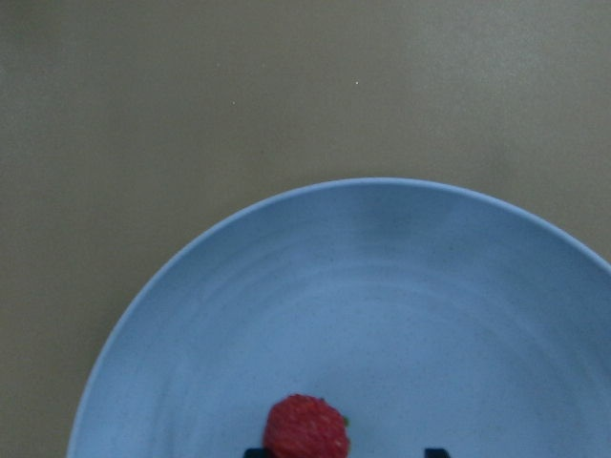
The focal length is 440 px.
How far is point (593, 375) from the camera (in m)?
0.162
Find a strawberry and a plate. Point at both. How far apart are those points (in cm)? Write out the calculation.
Strawberry: pixel (306, 428), depth: about 15.4 cm
Plate: pixel (383, 286), depth: about 18.3 cm
Difference in the image plane: about 5.6 cm
Depth difference = 18.3 - 15.4 = 2.9 cm
Distance = sqrt(difference in the image plane^2 + depth difference^2) = sqrt(5.6^2 + 2.9^2) = 6.3 cm
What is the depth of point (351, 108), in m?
0.206
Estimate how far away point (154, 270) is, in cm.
20.1
